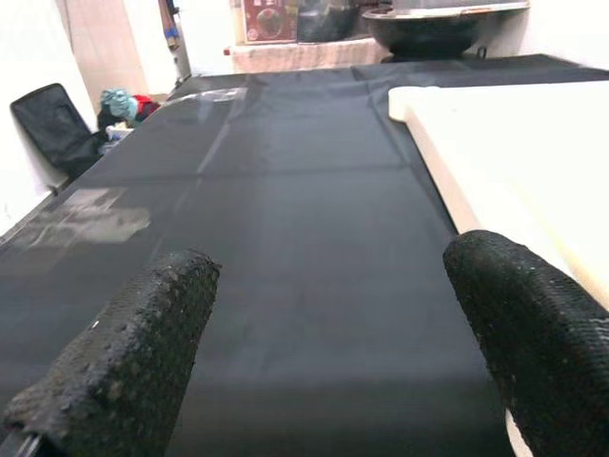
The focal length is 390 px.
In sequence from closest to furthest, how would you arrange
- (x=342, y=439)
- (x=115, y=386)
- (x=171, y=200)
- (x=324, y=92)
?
(x=115, y=386) → (x=342, y=439) → (x=171, y=200) → (x=324, y=92)

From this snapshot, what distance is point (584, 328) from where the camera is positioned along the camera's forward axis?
0.060 meters

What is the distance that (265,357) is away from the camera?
0.221 m

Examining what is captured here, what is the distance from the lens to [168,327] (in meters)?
0.072

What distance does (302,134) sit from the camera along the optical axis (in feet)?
1.746

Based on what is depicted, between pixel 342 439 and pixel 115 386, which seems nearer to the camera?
pixel 115 386

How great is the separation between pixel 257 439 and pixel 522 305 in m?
0.160

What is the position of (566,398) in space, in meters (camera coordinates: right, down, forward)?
(0.041, 0.028, 0.061)

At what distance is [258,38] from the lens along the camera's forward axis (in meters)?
1.335

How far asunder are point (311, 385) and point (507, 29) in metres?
1.141

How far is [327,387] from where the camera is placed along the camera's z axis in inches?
8.08

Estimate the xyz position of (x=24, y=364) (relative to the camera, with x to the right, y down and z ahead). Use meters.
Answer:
(-0.169, 0.083, 0.226)

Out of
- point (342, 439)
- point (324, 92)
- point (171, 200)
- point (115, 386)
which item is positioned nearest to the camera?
point (115, 386)

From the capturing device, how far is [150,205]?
15.13 inches

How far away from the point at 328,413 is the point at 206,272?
13.6cm

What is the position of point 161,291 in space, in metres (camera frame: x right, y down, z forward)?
(-0.028, 0.013, 0.074)

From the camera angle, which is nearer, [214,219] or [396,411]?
[396,411]

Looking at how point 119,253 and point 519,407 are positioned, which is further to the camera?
point 119,253

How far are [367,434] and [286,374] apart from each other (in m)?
0.052

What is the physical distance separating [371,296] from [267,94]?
558 millimetres

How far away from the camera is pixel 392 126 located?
1.766ft

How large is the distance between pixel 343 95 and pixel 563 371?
2.218ft

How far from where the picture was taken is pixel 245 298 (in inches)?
10.33
